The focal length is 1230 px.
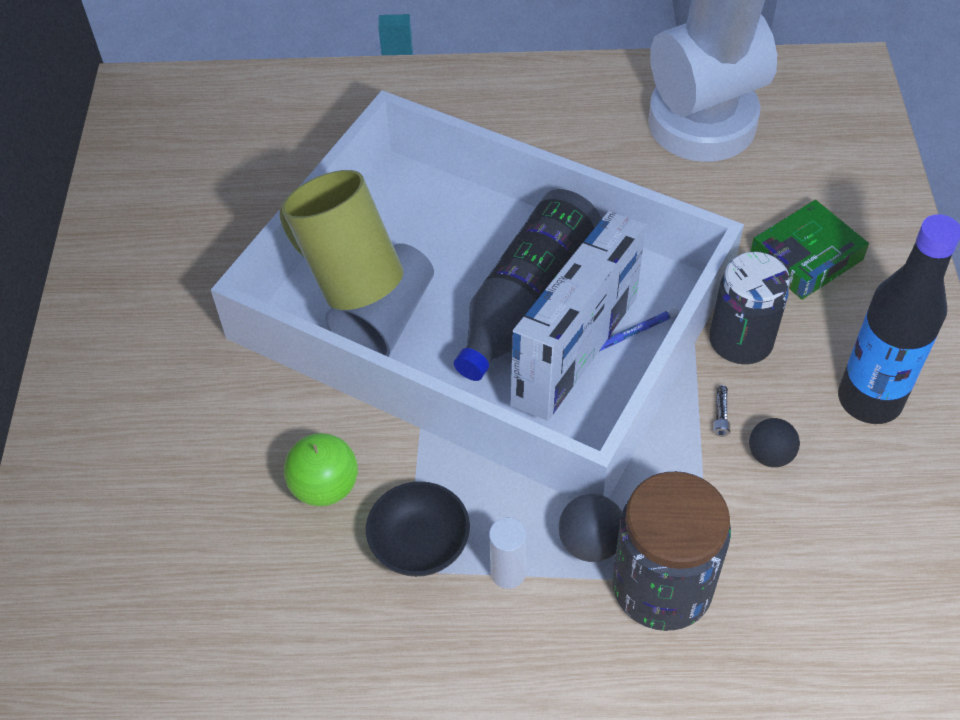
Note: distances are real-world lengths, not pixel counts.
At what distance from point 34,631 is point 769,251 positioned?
29.65 inches

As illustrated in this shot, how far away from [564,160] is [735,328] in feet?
0.805

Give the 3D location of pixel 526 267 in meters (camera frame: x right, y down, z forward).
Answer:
(0.043, -0.086, 1.141)

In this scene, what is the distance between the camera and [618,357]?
1162 millimetres

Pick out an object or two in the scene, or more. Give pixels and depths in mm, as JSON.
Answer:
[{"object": "ball", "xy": [590, 527], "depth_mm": 1001}, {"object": "cylinder", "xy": [508, 552], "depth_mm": 975}]

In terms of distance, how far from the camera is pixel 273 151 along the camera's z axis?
1336 mm

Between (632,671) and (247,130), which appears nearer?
(632,671)

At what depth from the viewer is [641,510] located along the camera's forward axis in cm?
92.9

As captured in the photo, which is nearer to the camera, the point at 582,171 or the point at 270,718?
the point at 270,718

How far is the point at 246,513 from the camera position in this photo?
1.077 meters

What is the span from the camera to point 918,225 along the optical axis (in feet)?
4.111

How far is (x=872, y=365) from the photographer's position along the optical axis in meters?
1.056

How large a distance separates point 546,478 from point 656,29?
2.034 meters

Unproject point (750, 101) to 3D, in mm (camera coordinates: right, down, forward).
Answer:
(288, -276, 1314)

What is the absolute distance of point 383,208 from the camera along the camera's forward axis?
4.196 ft

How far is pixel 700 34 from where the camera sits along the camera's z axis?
3.959 feet

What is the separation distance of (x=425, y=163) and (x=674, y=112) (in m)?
0.267

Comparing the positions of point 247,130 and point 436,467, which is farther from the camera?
point 247,130
